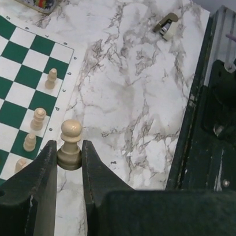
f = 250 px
What's the range from the camera to the spot at pixel [91, 29]? [centimetres] Digits only.
Answer: 49.5
How far off is the spot at pixel [56, 12] from whoever took this picture? [centimetres] Digits only.
Answer: 47.9
Which is further into the scene, the spot at pixel [194, 65] or the spot at pixel [166, 162]?
Answer: spot at pixel [194, 65]
distance from camera to the spot at pixel [234, 170]? [centimetres] Digits only.
Answer: 47.6
Give me the range from the camera to the spot at pixel [200, 140]. [centimetres] Digits only.
Answer: 47.8
